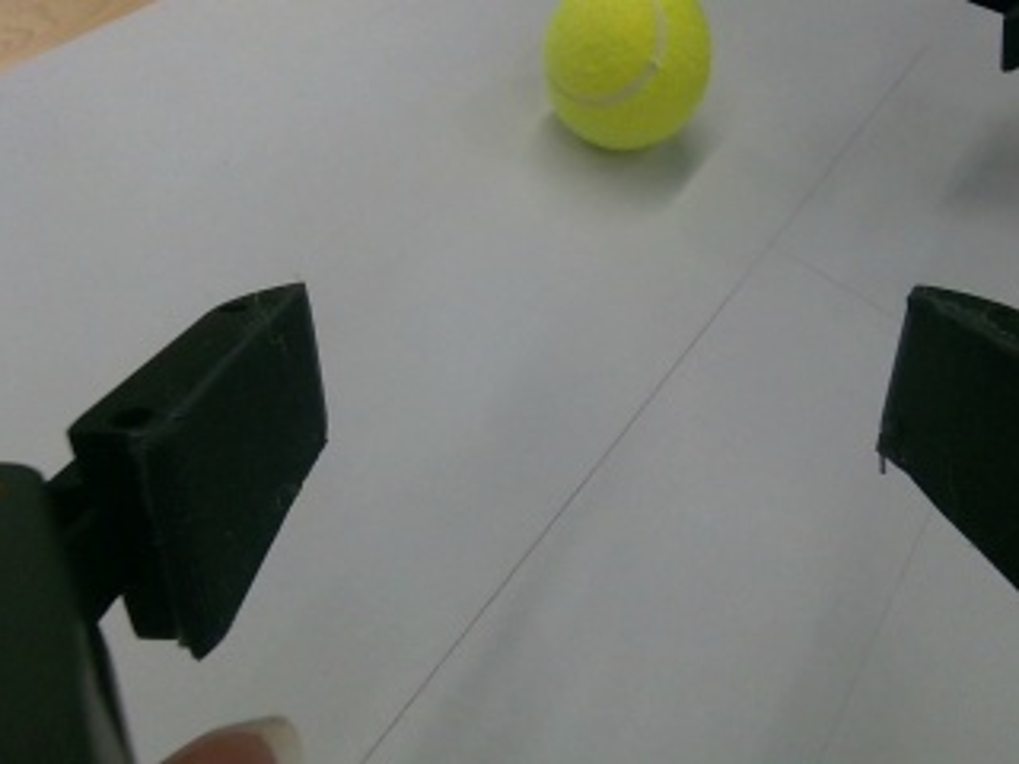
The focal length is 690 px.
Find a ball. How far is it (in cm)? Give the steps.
Location: (628, 65)
Edge pixels: (546, 76), (708, 76)
Size in the image = 708 - 546 = 162 px
True size ≈ 6.1 cm
Depth = focal length × true size / size in the image = 690 × 6.1 / 162 = 26.0 cm
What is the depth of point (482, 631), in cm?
18.4
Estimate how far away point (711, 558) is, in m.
0.202
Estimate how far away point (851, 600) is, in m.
0.199
